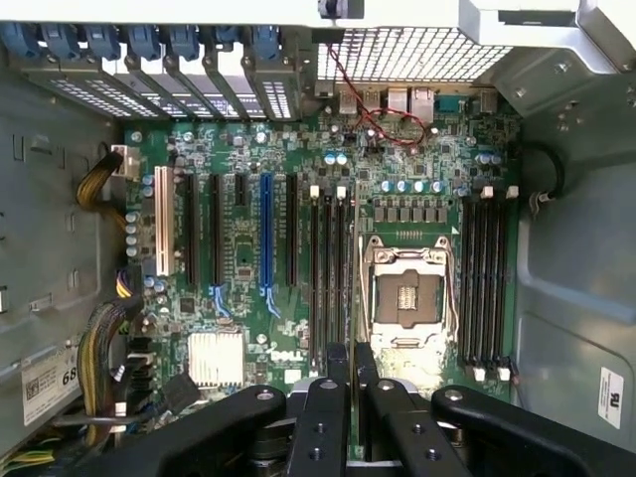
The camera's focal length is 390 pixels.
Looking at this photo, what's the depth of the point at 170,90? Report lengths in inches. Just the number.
9.4
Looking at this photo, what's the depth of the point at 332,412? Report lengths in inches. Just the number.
3.7
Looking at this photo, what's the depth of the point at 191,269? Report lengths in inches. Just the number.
12.3
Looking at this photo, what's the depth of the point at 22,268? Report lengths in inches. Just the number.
8.4
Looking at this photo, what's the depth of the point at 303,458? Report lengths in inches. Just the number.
2.9
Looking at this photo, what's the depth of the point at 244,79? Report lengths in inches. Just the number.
8.6
